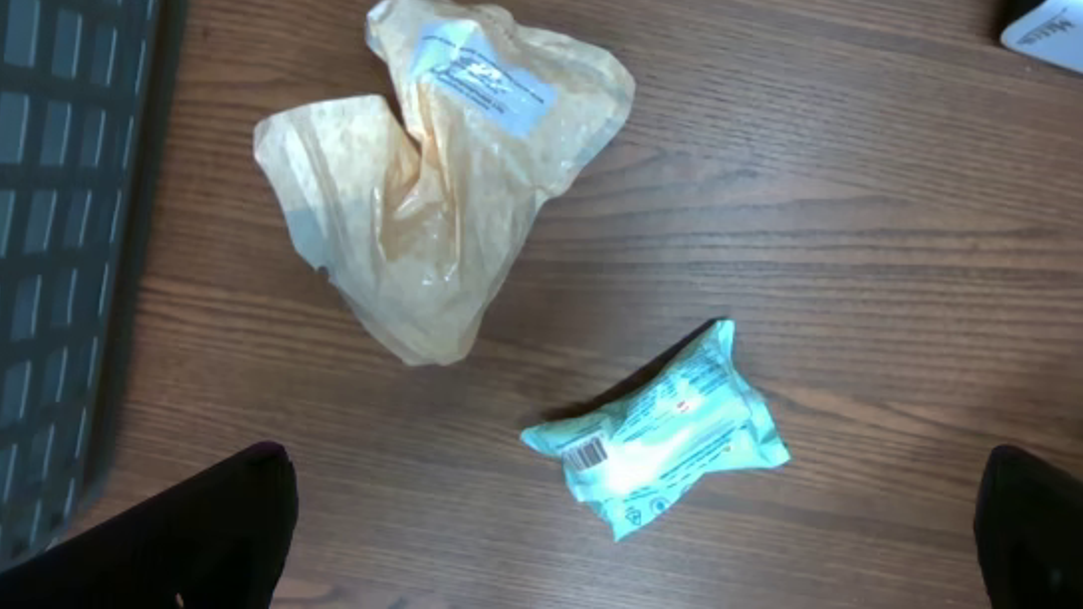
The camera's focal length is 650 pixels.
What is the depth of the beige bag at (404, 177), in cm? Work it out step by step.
Actual size ~ 16.1 cm
Endpoints: (332, 283), (513, 18)
Size in the image = sqrt((513 - 332)**2 + (283 - 18)**2) = 321 px
Distance from the camera = focal length * actual size / size in the image = 650 * 16.1 / 321 = 32.6 cm
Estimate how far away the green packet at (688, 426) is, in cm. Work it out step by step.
Actual size ~ 11.2 cm
Endpoints: (573, 492), (753, 390)
Size in the image = sqrt((753 - 573)**2 + (492 - 390)**2) = 207 px
Distance from the camera = focal length * actual size / size in the image = 650 * 11.2 / 207 = 35.2 cm
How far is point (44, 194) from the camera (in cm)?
27.1
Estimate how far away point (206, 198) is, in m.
0.36
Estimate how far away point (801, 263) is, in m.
0.38
